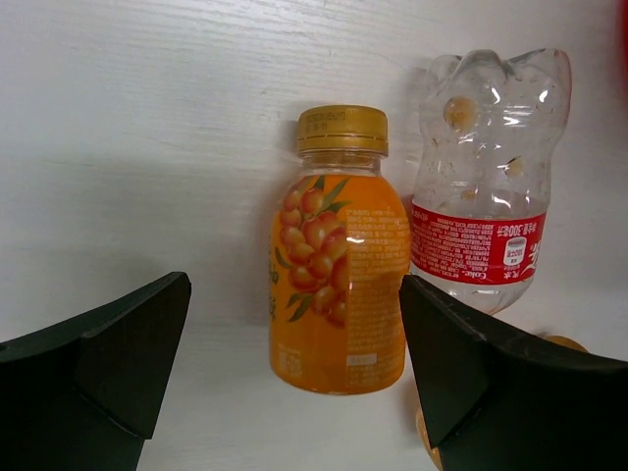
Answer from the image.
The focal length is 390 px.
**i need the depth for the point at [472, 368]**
8.4cm

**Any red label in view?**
yes

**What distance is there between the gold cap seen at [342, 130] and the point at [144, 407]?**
11.6cm

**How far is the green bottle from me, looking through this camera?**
green bottle not found

